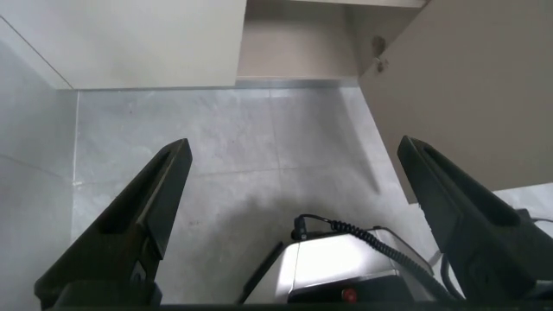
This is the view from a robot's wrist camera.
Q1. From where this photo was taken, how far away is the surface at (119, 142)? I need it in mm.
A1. Around 764 mm.

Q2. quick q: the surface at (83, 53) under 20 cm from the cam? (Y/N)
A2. N.

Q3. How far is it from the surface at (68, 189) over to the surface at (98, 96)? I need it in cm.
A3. Around 26.4 cm.

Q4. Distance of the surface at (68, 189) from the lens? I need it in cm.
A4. Around 69.5 cm.

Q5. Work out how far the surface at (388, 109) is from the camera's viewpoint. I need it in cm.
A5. Around 72.6 cm.

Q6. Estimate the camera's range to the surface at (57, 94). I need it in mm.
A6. Around 655 mm.

